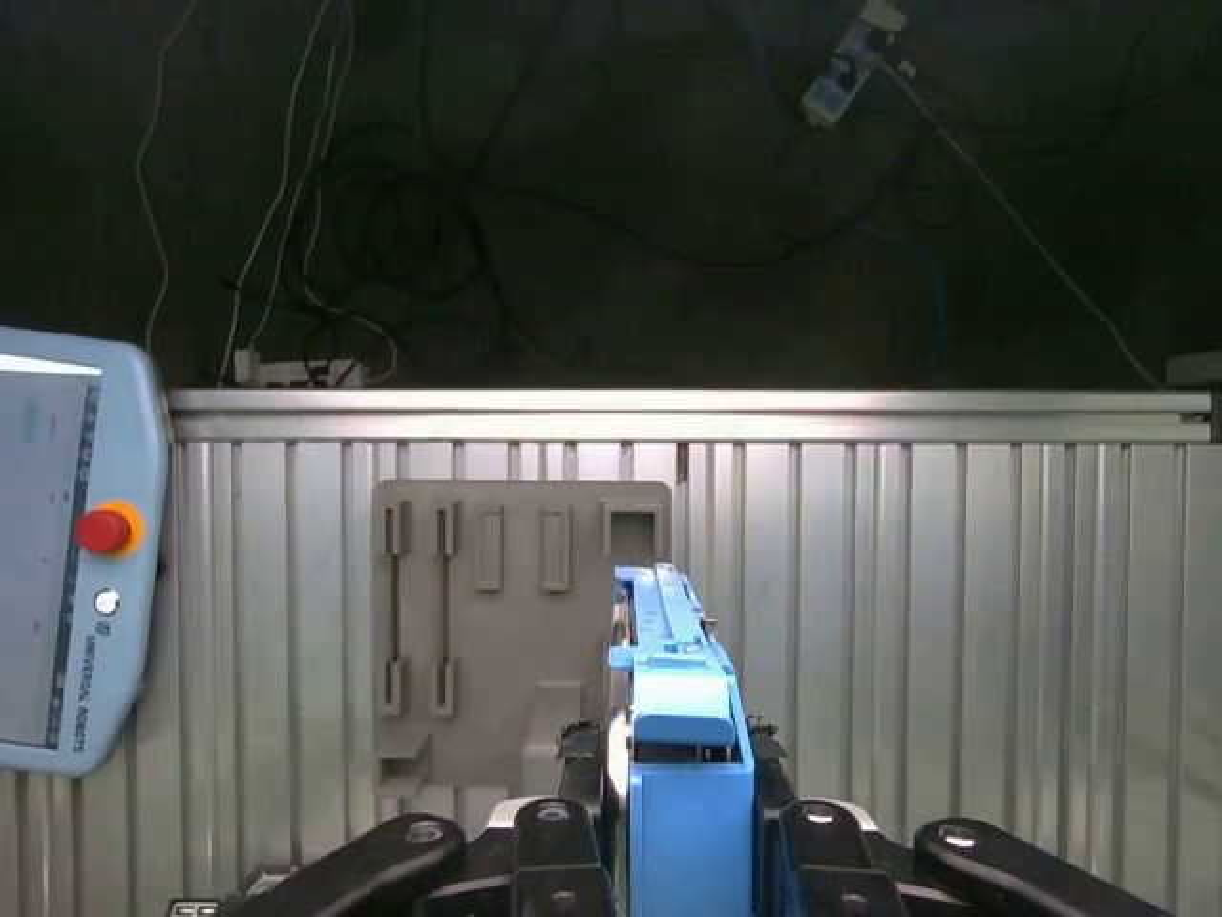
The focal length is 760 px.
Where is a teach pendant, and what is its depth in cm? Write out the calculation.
Location: (67, 554)
Edge pixels: (84, 339), (84, 772)
Span in pixels = 772 - 339 = 433 px
Real span ~ 29.2 cm
Depth = focal length * real span / span in pixels = 760 * 29.2 / 433 = 51.3 cm
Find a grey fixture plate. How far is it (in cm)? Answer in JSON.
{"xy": [499, 633], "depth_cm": 53.1}
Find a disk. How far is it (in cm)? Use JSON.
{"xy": [673, 713], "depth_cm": 12.6}
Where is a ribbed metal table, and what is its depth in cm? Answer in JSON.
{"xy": [955, 633], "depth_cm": 54.0}
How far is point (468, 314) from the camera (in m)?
1.36
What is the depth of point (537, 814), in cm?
11.1
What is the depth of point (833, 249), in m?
1.36
